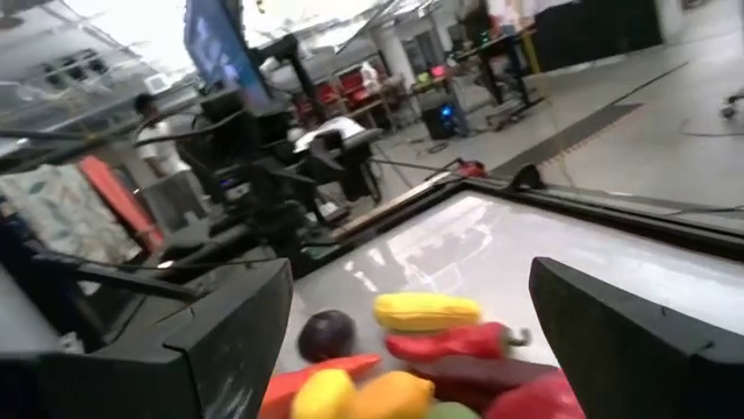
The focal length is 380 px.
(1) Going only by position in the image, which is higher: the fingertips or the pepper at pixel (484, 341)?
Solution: the fingertips
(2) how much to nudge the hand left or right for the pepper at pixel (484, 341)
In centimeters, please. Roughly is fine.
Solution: right by 8 centimeters
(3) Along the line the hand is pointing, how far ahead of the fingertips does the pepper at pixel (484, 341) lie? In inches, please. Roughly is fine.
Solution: about 6 inches
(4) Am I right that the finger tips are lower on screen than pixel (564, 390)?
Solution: no
